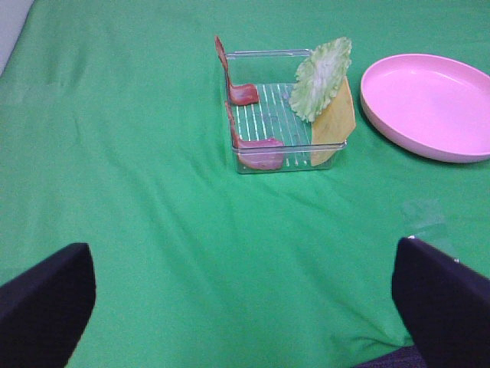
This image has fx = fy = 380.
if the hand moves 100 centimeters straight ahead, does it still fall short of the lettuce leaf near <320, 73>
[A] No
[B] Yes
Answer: A
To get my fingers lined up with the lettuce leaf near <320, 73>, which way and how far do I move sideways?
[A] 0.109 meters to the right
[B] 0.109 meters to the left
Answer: A
